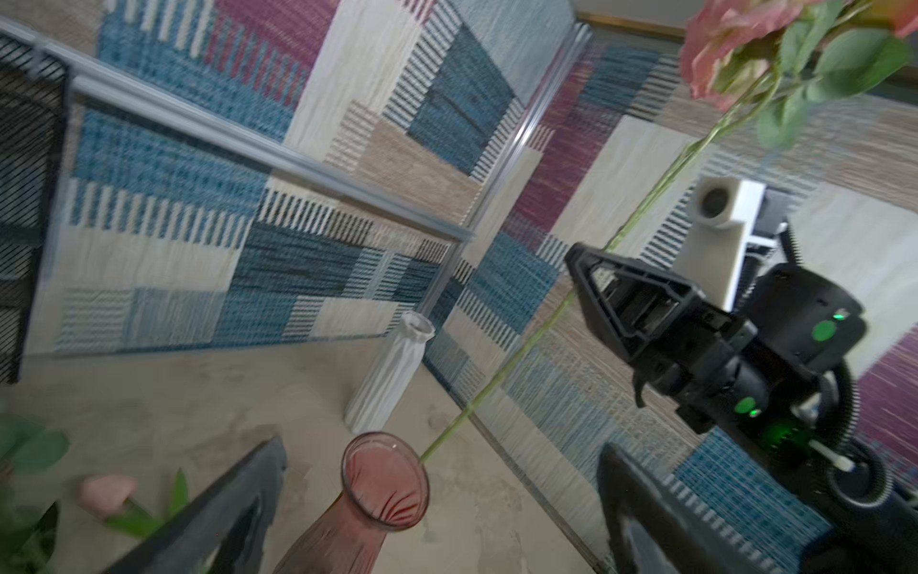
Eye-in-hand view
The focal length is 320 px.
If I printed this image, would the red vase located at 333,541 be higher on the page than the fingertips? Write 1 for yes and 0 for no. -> 0
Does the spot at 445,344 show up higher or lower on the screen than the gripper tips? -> higher
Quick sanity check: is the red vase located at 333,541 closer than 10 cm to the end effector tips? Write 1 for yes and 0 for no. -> 0
